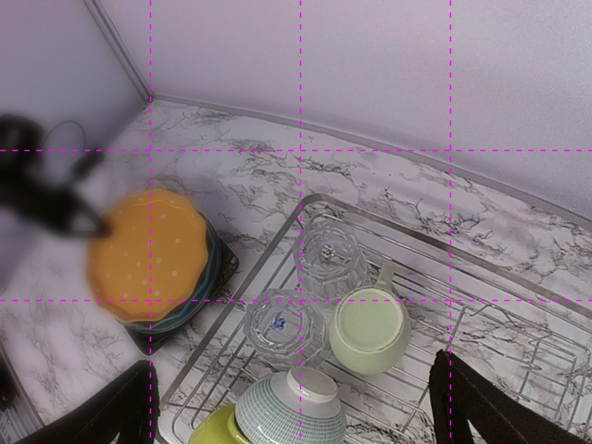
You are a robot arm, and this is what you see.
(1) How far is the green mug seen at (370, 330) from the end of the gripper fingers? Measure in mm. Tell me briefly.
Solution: 161 mm away.
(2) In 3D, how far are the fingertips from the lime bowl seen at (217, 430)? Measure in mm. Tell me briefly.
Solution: 208 mm from the fingertips.
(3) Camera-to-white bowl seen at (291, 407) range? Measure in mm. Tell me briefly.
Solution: About 238 mm.
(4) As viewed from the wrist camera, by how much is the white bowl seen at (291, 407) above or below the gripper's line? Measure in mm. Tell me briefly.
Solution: Moving 161 mm down aligns it.
